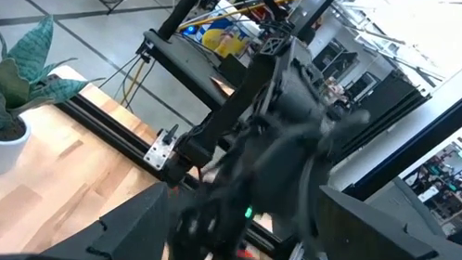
Could you estimate how far the potted plant is from the camera? Report lengths in m. No need to be exact. Answer: It's about 0.40 metres away.
Looking down from my wrist, is the potted plant off to my left? Answer: yes
